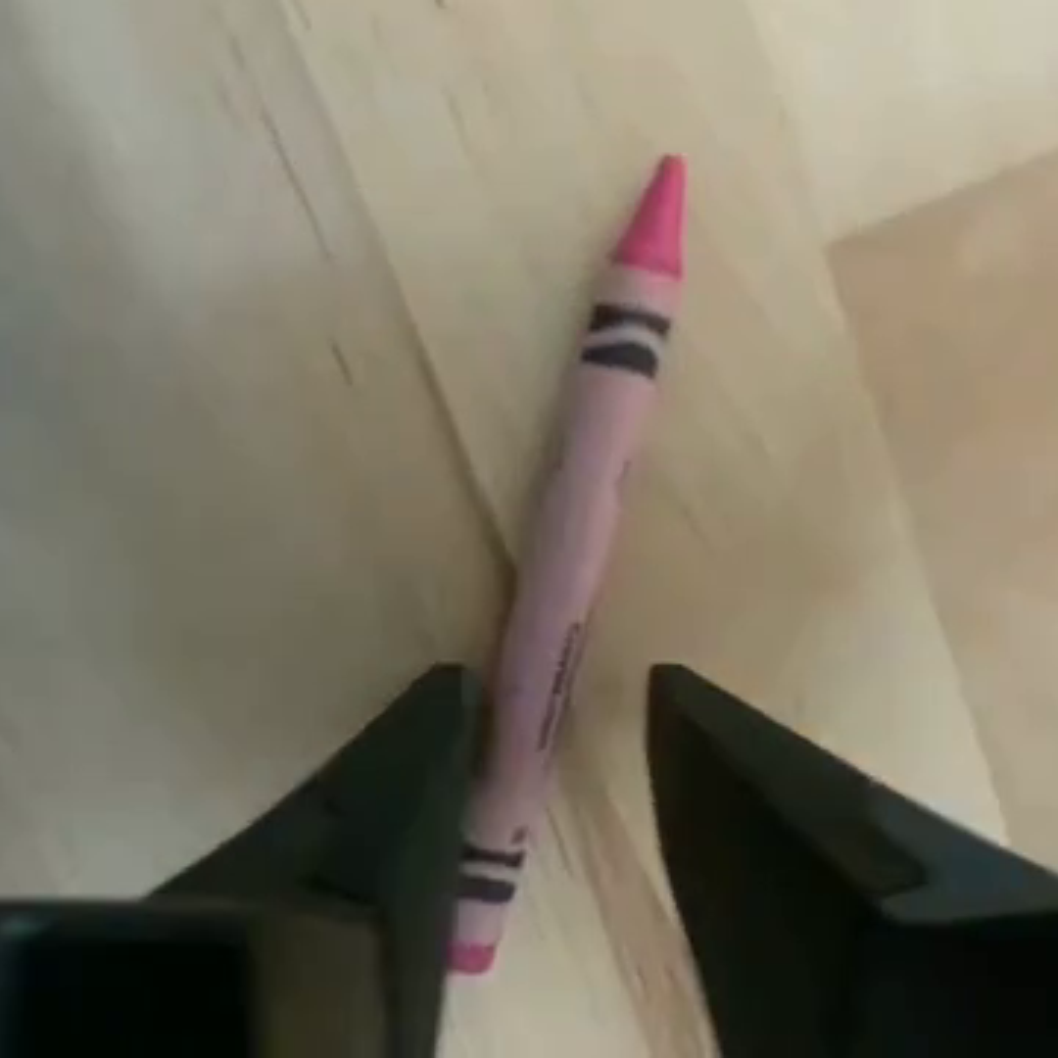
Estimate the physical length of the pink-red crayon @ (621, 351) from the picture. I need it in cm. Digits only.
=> 9
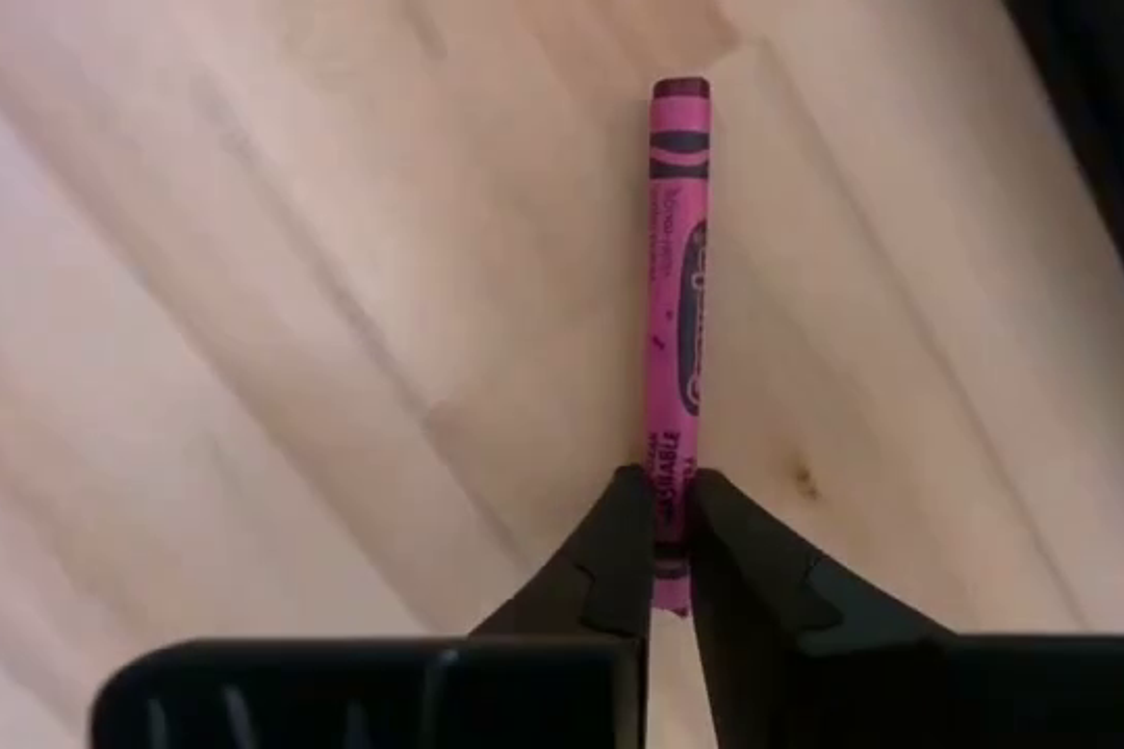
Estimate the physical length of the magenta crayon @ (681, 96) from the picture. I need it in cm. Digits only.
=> 8
